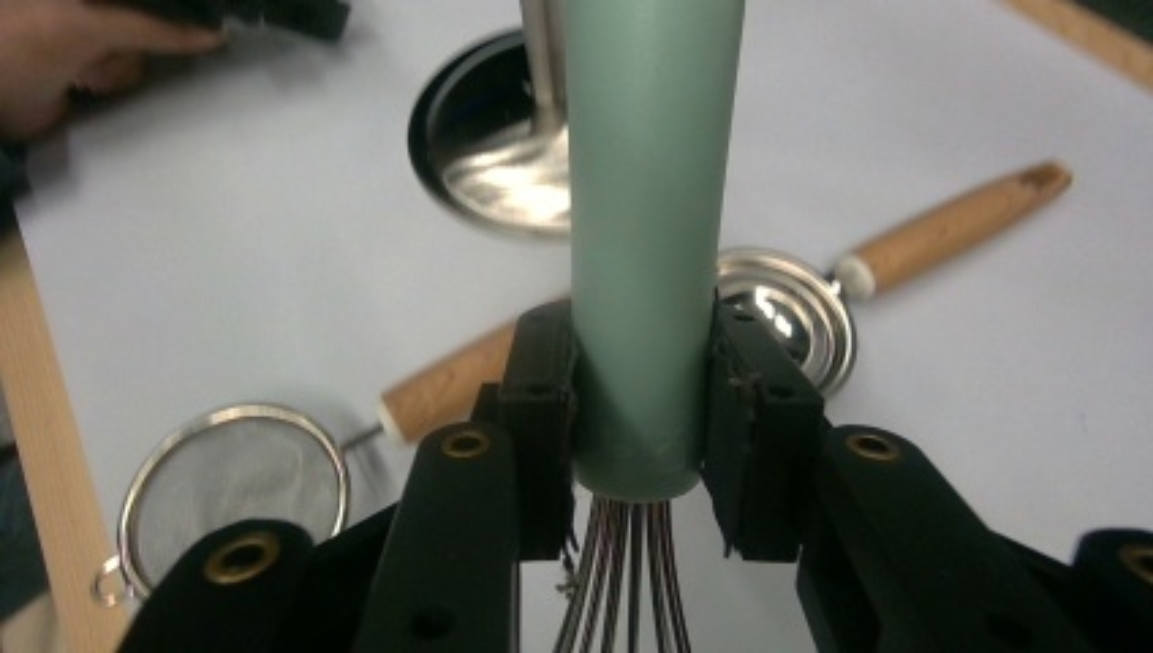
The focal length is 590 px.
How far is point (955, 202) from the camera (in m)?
0.248
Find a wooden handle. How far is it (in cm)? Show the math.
Location: (974, 216)
Edge pixels: (943, 206), (965, 249)
Apparent span = √((965 - 943)² + (249 - 206)²) = 48 px
Actual span ≈ 2.0 cm
Depth = focal length × actual span / apparent span = 590 × 2.0 / 48 = 24.6 cm
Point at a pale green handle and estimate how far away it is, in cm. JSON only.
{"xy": [654, 47], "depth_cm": 7.4}
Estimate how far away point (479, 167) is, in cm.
28.4
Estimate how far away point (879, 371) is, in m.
0.233
